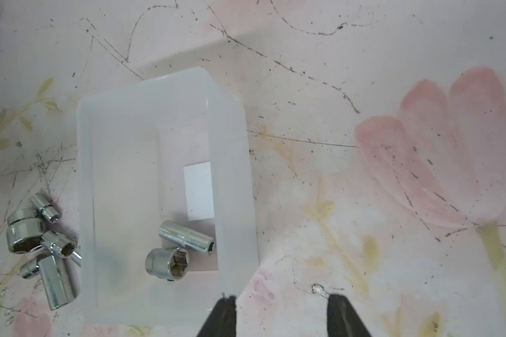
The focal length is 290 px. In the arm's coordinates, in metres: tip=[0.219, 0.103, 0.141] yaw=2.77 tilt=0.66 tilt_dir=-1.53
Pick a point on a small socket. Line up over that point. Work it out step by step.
Small socket: pixel (166, 263)
Spot straight below the gripper: (331, 242)
Error right in the picture: about -0.128 m
Error up in the picture: about -0.018 m
Picture right, in the arm's axes = (cos(yaw), sin(yaw)) = (cos(2.77), sin(2.77)) = (-0.932, 0.363)
Picture up, in the arm's axes = (-sin(yaw), cos(yaw)) = (-0.363, -0.932)
Move = error right * picture right + error up * picture up = -0.128 * (-0.932, 0.363) + (-0.018) * (-0.363, -0.932) = (0.126, -0.030) m
New position = tip + move = (0.219, 0.103) + (0.126, -0.030) = (0.345, 0.073) m
Length of the move = sqrt(0.126^2 + (-0.030)^2) = 0.130 m
Already lined up (within 0.02 m)? 0.130 >= 0.02, so no
